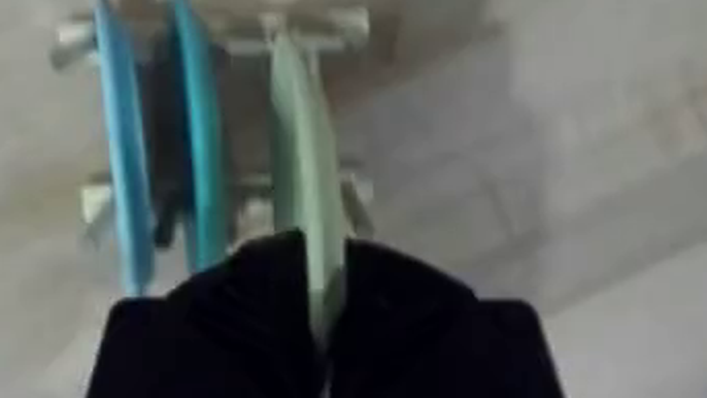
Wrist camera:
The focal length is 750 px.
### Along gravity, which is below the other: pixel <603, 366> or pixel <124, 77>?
pixel <603, 366>

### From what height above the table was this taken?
0.334m

